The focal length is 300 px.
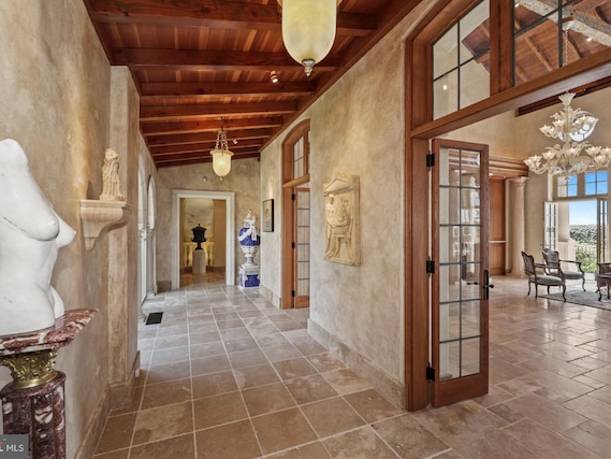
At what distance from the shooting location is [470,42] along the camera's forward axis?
85.0 inches

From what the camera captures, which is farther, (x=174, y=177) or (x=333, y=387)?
(x=174, y=177)

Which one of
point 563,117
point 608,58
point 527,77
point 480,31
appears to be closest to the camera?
point 608,58

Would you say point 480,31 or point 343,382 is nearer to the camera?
point 480,31

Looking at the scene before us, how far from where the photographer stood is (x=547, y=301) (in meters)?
6.05

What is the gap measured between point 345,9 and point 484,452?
11.4 ft

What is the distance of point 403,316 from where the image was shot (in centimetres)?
245

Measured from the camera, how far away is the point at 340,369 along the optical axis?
3.14 meters

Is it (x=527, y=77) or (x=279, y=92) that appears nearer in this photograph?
(x=527, y=77)

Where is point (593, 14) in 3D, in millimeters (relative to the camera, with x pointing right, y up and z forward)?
(1411, 1055, 1498)

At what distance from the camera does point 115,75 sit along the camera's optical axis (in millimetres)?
2550

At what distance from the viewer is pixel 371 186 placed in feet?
9.39

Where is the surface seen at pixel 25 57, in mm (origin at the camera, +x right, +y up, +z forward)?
(-1167, 715, 1203)

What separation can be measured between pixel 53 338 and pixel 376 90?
285 centimetres

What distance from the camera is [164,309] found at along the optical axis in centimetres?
541

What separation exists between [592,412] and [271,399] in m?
2.61

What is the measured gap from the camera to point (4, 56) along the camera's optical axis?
42.5 inches

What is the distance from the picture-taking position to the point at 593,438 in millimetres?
2158

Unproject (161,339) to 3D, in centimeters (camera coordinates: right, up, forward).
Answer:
(-194, -147, 394)

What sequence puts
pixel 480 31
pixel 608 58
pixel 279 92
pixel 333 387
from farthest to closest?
pixel 279 92, pixel 333 387, pixel 480 31, pixel 608 58

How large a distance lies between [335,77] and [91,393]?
3.64 meters

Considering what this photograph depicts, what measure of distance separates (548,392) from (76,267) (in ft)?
12.8

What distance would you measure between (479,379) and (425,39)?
2.91 metres
